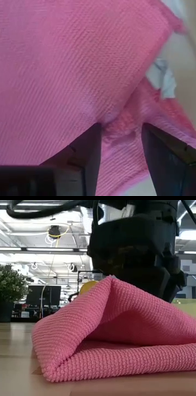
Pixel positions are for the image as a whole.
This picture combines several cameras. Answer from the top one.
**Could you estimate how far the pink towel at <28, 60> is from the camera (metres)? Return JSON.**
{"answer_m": 0.110}

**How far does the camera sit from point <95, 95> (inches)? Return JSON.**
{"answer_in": 4.2}

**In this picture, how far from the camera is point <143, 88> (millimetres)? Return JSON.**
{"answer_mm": 104}

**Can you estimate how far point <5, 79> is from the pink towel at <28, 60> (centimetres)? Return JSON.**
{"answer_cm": 2.0}

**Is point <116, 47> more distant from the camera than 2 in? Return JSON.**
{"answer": true}

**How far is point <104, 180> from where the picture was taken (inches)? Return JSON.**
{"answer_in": 4.9}

